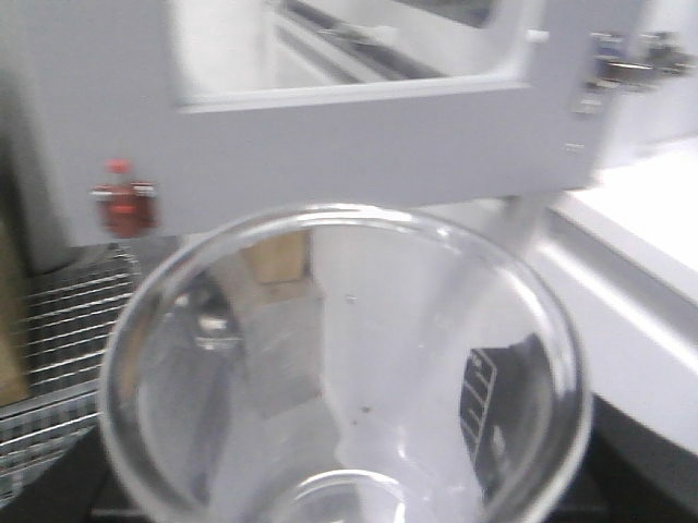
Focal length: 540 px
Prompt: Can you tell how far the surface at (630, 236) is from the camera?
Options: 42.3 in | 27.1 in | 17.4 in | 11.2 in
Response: 17.4 in

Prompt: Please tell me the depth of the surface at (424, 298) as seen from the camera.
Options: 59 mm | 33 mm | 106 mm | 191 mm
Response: 106 mm

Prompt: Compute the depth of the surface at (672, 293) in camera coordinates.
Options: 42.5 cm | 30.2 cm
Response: 42.5 cm

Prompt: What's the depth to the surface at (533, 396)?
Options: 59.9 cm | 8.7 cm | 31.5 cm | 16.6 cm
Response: 8.7 cm

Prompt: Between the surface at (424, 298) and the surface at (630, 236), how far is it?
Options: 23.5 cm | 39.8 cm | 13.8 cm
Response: 39.8 cm

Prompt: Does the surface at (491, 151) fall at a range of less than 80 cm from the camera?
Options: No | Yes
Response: Yes

